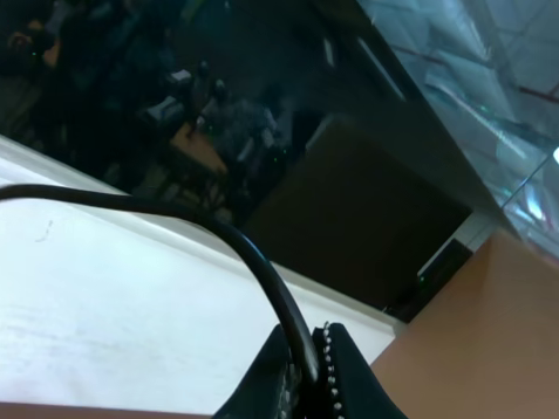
Input: How far is the spot at x=18, y=310 from where the picture was taken? Reply in plain English.
Output: Maybe 548mm.
Input: How far is the spot at x=444, y=293 from where the picture was taken? Reply in plain English.
Output: Maybe 992mm.
Input: How far is the spot at x=147, y=141 from where the picture was taken? Reply in plain English.
Output: Maybe 585mm.
